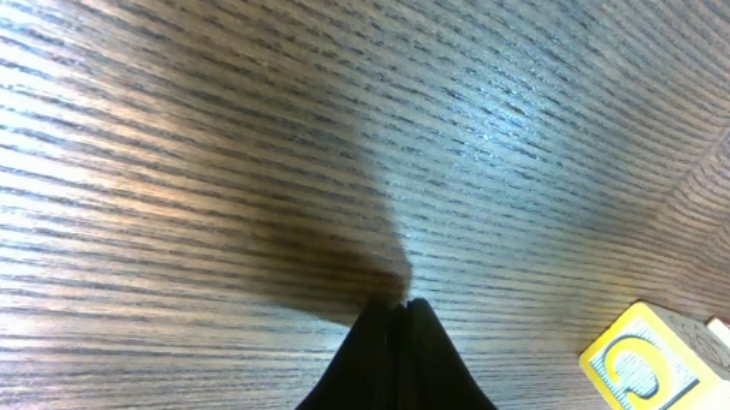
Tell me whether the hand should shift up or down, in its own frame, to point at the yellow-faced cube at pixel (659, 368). Down.
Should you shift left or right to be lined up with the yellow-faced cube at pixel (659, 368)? Right.
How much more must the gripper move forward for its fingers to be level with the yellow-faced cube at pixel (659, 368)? 20 millimeters.
